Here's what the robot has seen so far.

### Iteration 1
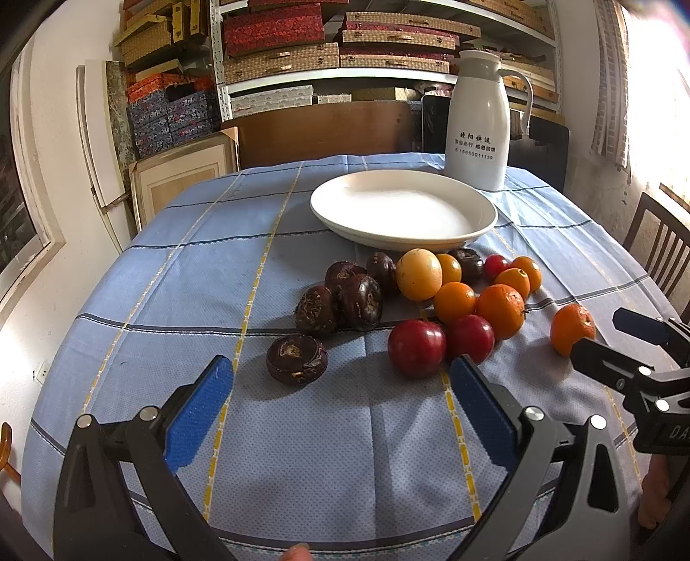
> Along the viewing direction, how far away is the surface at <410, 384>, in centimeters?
17.1 centimeters.
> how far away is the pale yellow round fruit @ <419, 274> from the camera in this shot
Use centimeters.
20.3 centimeters.
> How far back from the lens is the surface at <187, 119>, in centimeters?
100.7 centimeters.

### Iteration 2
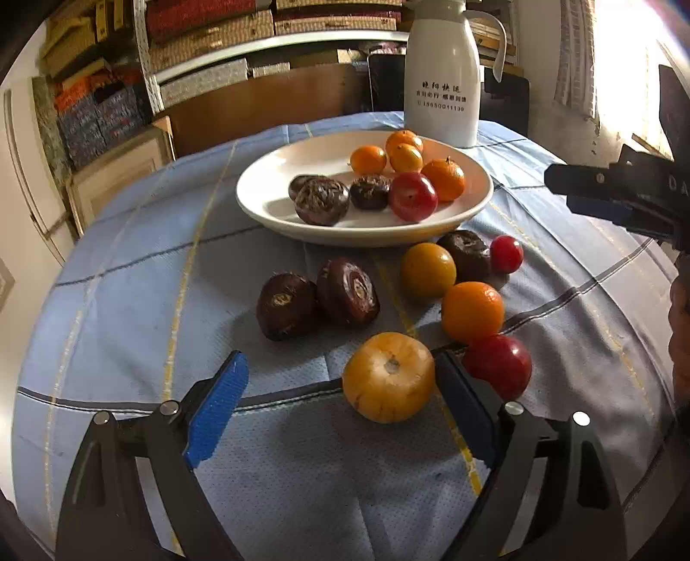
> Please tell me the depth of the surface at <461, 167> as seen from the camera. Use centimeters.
26.0 centimeters.
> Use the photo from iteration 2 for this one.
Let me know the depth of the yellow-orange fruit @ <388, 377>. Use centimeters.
10.2 centimeters.
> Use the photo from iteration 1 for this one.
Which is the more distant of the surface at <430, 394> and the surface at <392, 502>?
The surface at <430, 394>.
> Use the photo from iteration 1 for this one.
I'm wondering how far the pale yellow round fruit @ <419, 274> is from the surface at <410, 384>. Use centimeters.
8.5 centimeters.
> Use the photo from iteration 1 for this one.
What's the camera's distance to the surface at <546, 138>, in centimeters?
107.7 centimeters.
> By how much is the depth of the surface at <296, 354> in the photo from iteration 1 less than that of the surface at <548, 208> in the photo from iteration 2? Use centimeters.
6.6 centimeters.
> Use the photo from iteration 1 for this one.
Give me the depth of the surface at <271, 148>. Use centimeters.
109.3 centimeters.
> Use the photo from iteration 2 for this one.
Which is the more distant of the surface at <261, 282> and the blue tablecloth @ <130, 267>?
The blue tablecloth @ <130, 267>.
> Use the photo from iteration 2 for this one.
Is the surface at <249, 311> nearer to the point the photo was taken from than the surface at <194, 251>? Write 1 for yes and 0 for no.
1
